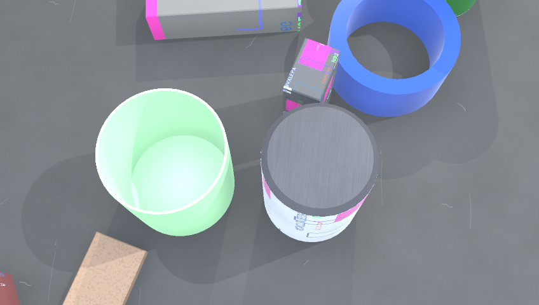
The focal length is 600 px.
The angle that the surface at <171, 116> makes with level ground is 89°.
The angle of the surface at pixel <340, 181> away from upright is 90°.
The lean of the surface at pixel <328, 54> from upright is 90°.
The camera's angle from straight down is 17°.
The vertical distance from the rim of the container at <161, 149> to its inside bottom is 8.9 cm.
